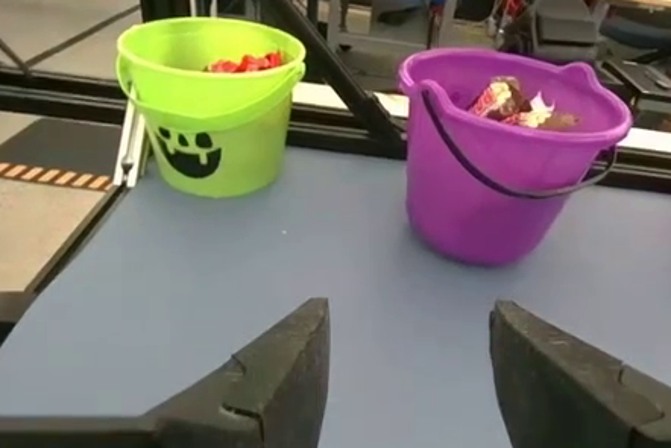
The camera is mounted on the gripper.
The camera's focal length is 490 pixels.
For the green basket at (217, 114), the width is 11.4 cm.
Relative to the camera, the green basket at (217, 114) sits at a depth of 36.5 cm.
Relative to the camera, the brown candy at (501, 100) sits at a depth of 37.4 cm.
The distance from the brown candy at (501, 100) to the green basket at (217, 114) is 21.4 cm.
